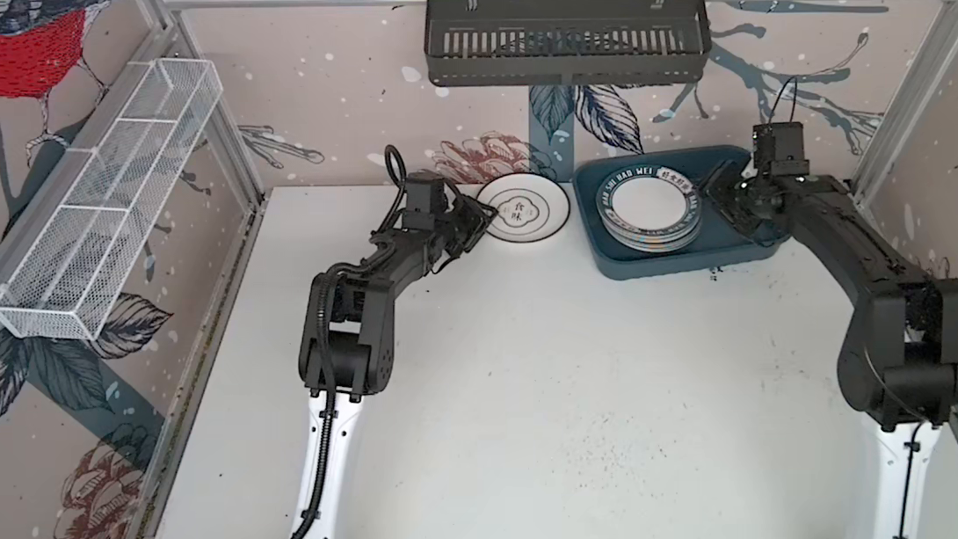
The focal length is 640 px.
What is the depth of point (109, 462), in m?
0.86
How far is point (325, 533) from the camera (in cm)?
66.9
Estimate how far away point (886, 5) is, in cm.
99.1
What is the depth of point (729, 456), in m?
0.89
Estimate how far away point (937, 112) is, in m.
1.07
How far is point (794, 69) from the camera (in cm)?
108.0
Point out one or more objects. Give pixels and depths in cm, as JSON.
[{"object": "black hanging wire basket", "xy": [525, 39], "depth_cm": 107.5}, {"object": "teal plastic bin", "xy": [614, 258], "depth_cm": 107.6}]
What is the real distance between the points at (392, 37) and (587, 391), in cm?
63.7
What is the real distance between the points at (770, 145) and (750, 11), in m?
0.30
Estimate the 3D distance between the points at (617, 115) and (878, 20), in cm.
43.4
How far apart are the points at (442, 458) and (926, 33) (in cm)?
99.5
